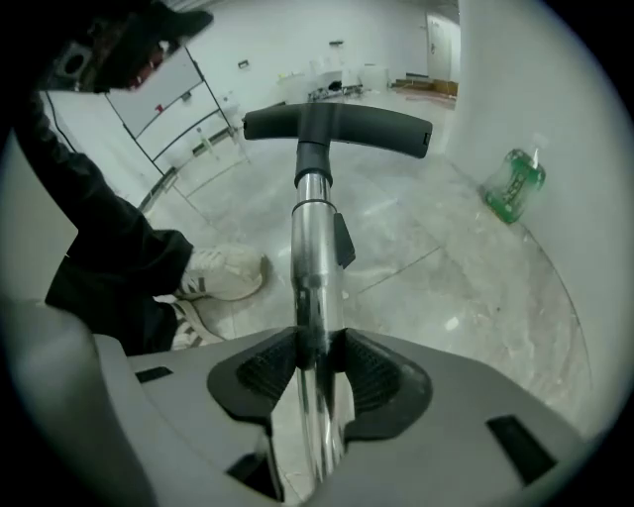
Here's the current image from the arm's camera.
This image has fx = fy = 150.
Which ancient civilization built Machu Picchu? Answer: Machu Picchu was built by the Inca.
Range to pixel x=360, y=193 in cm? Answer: I'd estimate 35.7 cm.
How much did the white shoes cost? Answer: I can't tell what the shoes cost from a photo.
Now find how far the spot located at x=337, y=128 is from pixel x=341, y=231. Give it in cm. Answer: About 13.4 cm apart.
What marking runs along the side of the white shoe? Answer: Stripes
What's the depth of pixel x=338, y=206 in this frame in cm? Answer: It's about 34.9 cm away.
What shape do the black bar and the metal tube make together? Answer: Together they make a T shape.
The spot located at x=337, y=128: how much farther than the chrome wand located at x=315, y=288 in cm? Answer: The gap is 4.0 cm.
